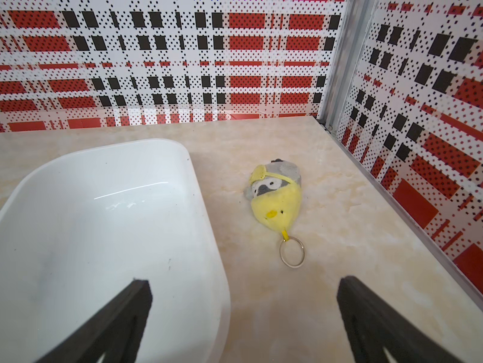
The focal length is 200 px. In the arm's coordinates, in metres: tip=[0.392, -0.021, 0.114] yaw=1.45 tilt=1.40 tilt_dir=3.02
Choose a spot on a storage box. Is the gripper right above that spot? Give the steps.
Storage box: at (91, 236)
Where the gripper would land: (240, 362)
Gap right in the image ≈ -0.175 m
Gap up in the image ≈ 0.104 m
Image right, in the arm's axes = (cos(yaw), sin(yaw)) = (cos(1.45), sin(1.45)) = (0.121, 0.993)
Image up, in the arm's axes = (-sin(yaw), cos(yaw)) = (-0.993, 0.121)
Move = gap right * image right + gap up * image up = -0.175 * (0.121, 0.993) + 0.104 * (-0.993, 0.121) = (-0.124, -0.161) m
Target = tip + move = (0.392, -0.021) + (-0.124, -0.161) = (0.268, -0.182) m
Distance to move = sqrt((-0.124)^2 + (-0.161)^2) = 0.203 m
Lined up (within 0.02 m)? 0.203 >= 0.02, so no
